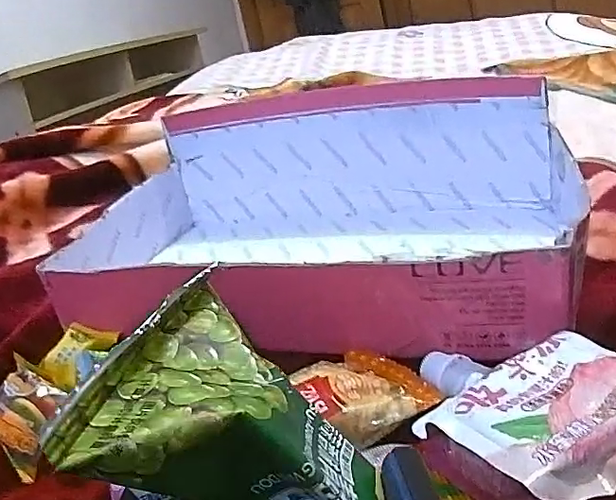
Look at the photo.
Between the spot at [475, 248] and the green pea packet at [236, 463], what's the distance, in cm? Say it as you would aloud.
Twenty-six centimetres.

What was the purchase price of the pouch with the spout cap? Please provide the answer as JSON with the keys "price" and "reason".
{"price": null, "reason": "The purchase price cannot be determined from the photograph."}

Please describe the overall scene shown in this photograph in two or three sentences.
An open cardboard box stands on a bed covered with patterned bedding, and several packaged snacks lie in front of it. Among them are a packet printed with green beans or peas and a pouch with a spout cap. A pale piece of furniture with open compartments is visible in the background.

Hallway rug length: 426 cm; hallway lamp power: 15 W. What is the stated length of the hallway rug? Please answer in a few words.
It is 426 cm.

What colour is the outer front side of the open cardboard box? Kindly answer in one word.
Pink

